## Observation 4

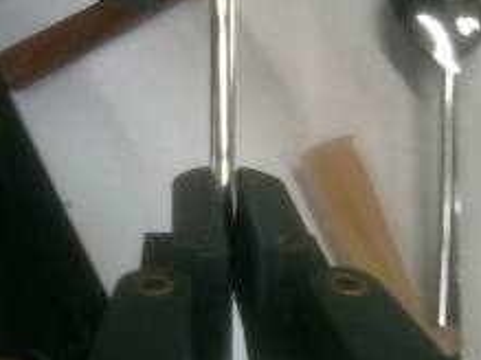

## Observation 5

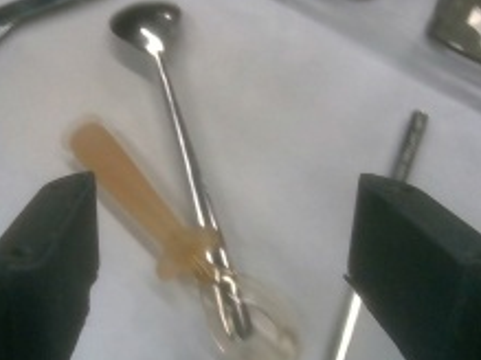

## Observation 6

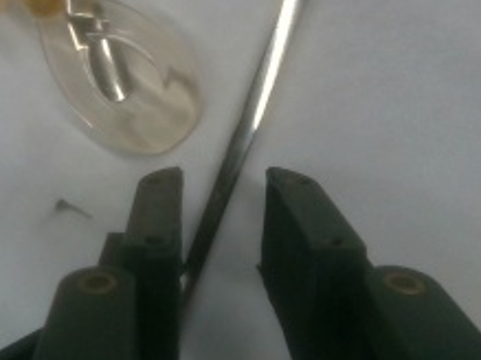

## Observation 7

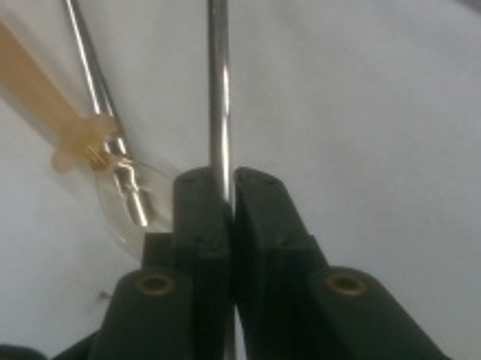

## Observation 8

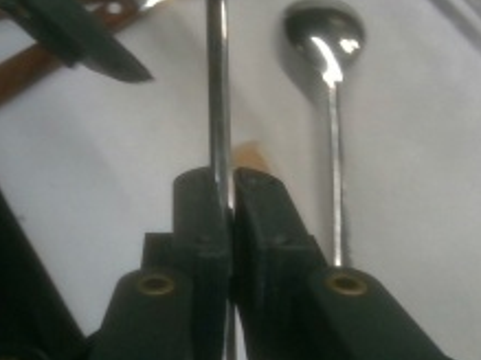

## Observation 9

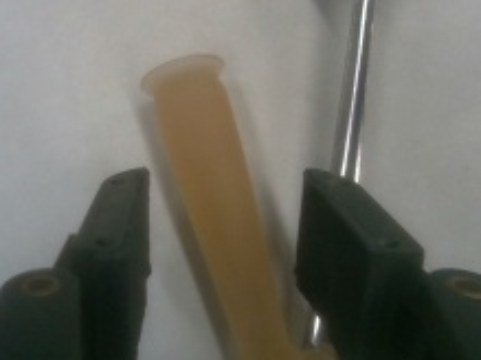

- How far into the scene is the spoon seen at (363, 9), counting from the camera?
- 5 in
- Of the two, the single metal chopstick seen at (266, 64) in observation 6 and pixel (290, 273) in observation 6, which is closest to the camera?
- pixel (290, 273) in observation 6
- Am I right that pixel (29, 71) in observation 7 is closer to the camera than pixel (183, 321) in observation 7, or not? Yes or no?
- no
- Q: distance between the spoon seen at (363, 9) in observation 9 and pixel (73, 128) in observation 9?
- 3 in
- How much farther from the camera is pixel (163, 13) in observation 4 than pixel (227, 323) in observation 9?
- 3 in
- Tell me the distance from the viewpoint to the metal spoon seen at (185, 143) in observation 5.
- 8 in
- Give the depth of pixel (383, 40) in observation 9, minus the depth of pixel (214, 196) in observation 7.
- 2 in
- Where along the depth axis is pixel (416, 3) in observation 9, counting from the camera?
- 5 in
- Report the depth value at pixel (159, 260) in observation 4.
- 3 in
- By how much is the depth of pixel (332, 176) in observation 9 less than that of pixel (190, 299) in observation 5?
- 4 in
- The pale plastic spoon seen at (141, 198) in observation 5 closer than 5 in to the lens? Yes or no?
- no
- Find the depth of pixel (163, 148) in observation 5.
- 8 in
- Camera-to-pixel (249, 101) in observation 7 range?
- 7 in
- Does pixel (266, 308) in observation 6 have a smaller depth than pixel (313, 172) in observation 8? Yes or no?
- yes
